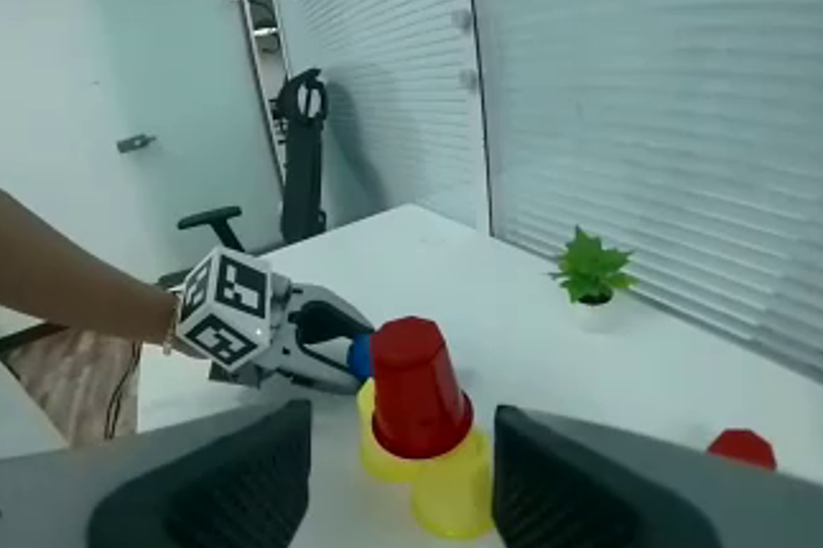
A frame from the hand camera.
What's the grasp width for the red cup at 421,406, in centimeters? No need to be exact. ~5 centimeters
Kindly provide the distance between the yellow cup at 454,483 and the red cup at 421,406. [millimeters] ~62 millimeters
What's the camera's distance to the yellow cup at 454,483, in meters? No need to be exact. ~0.22 meters
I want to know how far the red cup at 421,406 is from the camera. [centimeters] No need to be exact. ~22 centimeters
